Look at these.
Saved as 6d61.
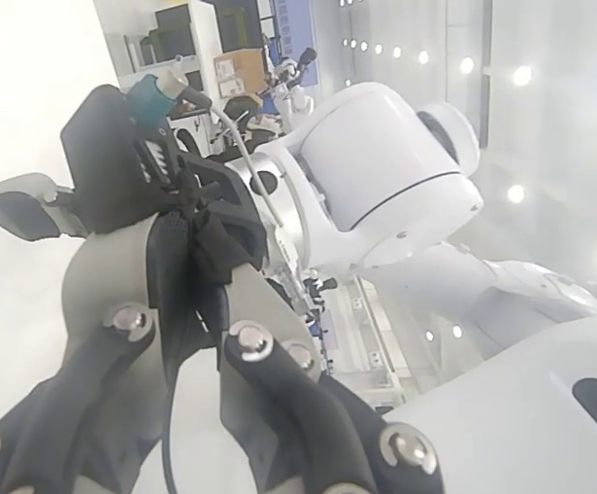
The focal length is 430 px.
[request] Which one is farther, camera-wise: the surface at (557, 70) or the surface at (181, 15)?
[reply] surface at (557, 70)
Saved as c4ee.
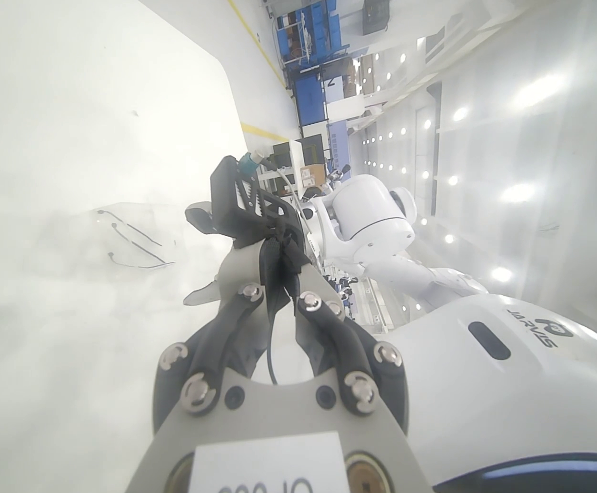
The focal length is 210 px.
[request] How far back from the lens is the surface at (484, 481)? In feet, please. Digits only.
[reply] 0.9
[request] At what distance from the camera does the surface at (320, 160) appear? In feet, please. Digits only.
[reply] 10.4
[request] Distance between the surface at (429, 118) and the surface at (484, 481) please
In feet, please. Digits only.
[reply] 22.7
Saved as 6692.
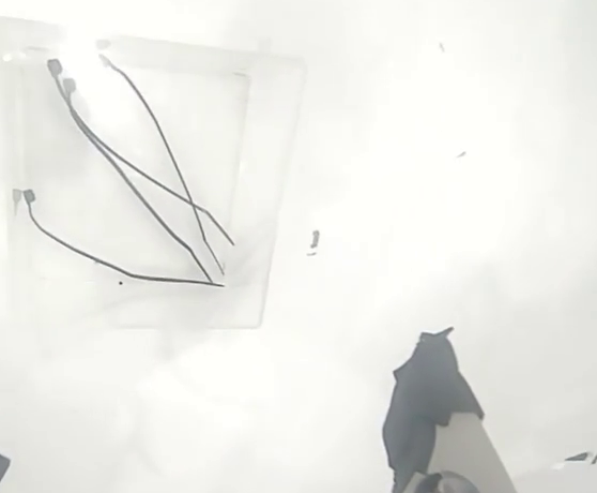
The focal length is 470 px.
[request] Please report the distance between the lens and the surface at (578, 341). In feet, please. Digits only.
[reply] 1.1
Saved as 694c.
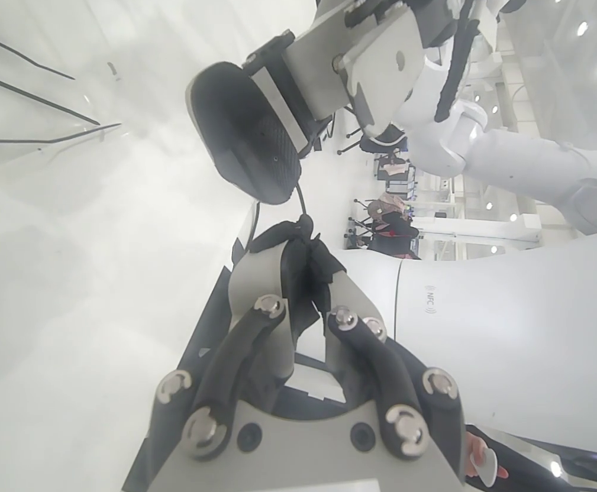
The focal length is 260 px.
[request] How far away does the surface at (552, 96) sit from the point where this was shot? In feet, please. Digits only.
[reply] 13.2
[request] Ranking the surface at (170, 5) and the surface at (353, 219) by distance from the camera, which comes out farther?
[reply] surface at (353, 219)
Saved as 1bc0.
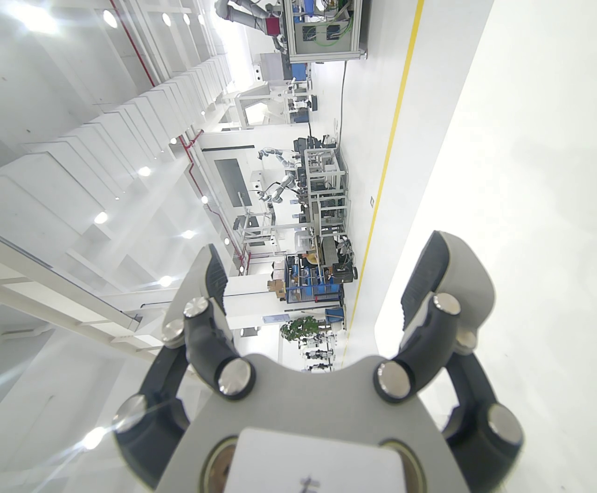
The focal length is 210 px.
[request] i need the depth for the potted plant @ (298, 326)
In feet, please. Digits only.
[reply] 19.6
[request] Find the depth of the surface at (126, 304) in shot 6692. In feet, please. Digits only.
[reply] 0.7
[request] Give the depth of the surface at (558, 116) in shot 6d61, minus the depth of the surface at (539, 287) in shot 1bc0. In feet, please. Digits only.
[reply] 16.5
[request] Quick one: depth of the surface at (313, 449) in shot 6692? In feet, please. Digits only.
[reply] 0.9
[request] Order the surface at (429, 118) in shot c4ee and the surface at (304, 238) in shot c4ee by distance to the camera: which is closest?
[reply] surface at (304, 238) in shot c4ee
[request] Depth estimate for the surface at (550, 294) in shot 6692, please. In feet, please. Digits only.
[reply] 1.0
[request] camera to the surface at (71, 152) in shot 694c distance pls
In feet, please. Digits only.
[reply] 0.6
